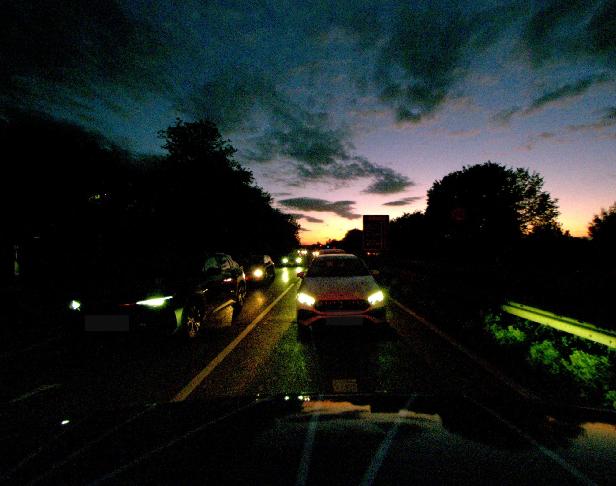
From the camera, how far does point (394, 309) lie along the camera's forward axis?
7.46 m

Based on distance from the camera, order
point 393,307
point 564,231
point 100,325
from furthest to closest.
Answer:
point 564,231 → point 393,307 → point 100,325

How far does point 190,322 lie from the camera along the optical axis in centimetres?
501

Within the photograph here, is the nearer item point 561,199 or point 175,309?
point 175,309

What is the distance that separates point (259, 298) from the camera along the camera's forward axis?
10.2m

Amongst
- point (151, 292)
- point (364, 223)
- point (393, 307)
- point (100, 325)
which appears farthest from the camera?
point (364, 223)

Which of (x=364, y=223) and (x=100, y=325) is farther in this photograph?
(x=364, y=223)

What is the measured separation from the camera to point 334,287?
5708mm

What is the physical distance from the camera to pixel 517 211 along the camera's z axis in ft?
89.2

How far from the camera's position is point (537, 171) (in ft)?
91.6

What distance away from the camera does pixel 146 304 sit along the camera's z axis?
4.48 m

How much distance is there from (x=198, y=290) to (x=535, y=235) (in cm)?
3385

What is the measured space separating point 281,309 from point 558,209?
33.4m

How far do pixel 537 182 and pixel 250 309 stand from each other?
33295mm

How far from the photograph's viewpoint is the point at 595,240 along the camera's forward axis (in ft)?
93.2

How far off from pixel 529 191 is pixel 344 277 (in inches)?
1123

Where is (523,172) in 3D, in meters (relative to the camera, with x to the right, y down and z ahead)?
(22.85, -7.48, 28.71)

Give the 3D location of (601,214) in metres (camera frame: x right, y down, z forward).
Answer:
(32.14, -3.12, 29.08)

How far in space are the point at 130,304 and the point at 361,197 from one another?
23.3 metres

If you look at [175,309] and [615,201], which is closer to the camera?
[175,309]

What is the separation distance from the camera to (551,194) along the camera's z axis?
29.0 metres

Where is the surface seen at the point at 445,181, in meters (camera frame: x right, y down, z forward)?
(18.35, -8.21, 36.69)

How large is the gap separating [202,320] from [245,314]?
2.33 metres
